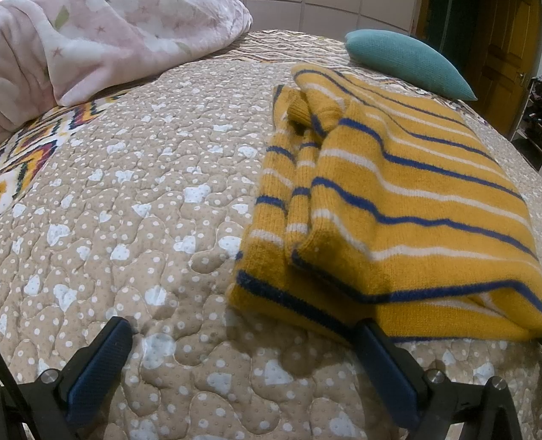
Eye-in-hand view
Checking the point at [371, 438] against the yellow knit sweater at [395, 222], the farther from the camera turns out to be the yellow knit sweater at [395, 222].
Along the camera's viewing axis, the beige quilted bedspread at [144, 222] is 13.1 cm out.
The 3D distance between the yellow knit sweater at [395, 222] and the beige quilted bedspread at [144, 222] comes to 13.0 cm.
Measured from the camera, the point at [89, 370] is 5.6 cm away.
